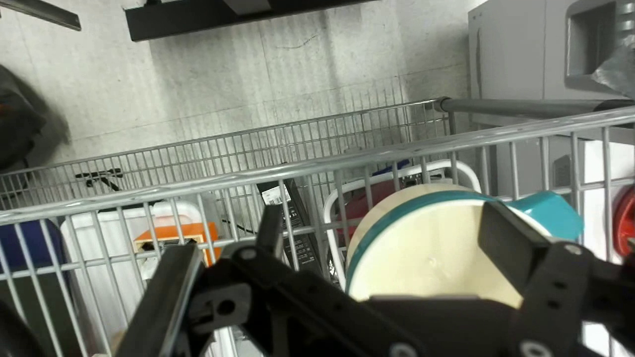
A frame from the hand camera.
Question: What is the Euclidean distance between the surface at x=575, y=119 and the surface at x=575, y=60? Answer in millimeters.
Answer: Straight line: 332 millimeters.

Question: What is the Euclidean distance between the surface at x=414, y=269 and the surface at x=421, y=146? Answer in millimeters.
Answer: Straight line: 85 millimeters.

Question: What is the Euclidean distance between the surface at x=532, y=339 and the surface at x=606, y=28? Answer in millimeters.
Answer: Straight line: 552 millimeters.

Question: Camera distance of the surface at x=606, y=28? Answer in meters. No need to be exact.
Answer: Looks like 0.46 meters.

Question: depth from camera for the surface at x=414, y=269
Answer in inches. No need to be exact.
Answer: That's 9 inches.

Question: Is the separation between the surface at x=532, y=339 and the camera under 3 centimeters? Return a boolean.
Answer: false

